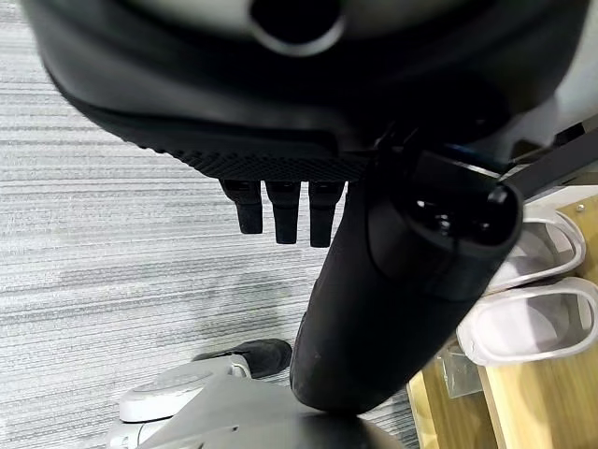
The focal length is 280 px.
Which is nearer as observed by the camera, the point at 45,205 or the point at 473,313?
the point at 473,313

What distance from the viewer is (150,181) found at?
0.55m

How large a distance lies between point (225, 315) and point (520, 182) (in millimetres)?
487

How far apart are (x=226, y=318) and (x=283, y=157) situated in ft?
1.69

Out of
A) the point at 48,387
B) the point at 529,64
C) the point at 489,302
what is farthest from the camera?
the point at 48,387

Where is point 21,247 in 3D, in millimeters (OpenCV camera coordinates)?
(-498, 21, 478)

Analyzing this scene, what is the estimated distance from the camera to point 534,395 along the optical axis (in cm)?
33.8

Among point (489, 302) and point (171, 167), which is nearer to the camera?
point (489, 302)

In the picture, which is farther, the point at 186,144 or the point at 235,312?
the point at 235,312

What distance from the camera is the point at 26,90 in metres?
0.54

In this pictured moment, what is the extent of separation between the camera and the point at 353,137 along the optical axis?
0.184ft

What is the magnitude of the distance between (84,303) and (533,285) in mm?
678

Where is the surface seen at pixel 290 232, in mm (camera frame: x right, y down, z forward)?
(-14, -2, 177)

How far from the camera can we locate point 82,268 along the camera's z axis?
495 mm

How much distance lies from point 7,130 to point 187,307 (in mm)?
457

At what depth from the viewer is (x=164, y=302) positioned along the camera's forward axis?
51.2 centimetres

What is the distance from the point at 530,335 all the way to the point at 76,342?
2.200 ft

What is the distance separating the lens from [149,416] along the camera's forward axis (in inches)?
8.45

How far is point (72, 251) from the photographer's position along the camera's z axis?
496mm

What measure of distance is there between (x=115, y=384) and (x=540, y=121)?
628mm

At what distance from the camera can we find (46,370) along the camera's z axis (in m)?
0.46

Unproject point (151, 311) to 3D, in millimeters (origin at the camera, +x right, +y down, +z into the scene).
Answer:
(-288, 135, 506)

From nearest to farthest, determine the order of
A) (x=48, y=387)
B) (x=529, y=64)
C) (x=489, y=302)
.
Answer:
(x=529, y=64)
(x=489, y=302)
(x=48, y=387)
